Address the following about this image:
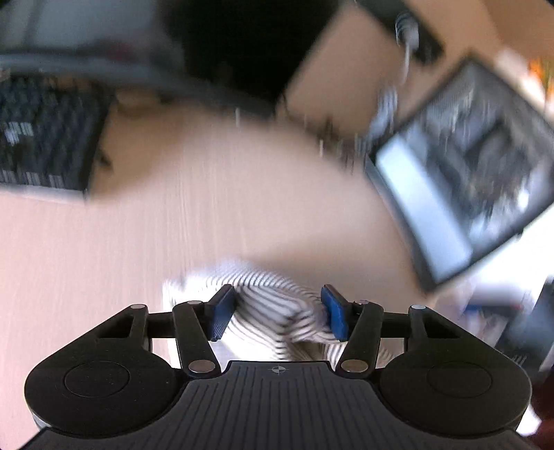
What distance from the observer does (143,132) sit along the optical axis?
28.4 cm

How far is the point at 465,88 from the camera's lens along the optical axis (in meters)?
0.353

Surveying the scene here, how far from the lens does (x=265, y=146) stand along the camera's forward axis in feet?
1.351

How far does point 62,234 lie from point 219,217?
0.559 feet

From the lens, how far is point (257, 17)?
0.189 meters

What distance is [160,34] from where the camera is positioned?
18.2 cm

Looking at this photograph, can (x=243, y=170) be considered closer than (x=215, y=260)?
No

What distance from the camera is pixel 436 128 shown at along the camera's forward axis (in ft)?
1.388

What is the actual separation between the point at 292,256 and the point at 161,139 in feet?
0.739

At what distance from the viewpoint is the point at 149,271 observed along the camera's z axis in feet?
0.664

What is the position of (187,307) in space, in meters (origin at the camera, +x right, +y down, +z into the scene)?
(-0.036, 0.033, 0.093)

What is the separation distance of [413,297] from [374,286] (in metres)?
0.109

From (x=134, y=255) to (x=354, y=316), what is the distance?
0.190 m

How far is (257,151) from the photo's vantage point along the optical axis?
15.49 inches

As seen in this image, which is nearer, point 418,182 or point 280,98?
point 280,98

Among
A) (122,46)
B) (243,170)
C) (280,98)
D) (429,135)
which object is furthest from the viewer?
(429,135)

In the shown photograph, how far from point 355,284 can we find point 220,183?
22.4 cm

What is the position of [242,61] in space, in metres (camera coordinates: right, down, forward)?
(-0.037, -0.167, 0.224)

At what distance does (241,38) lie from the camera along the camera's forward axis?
0.672 feet

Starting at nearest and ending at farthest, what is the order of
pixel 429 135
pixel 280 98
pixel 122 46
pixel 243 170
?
pixel 122 46
pixel 280 98
pixel 243 170
pixel 429 135

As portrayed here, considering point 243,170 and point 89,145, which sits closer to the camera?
point 89,145

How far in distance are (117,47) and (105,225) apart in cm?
18.3

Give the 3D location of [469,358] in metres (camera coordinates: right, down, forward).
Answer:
(0.053, 0.038, 0.048)
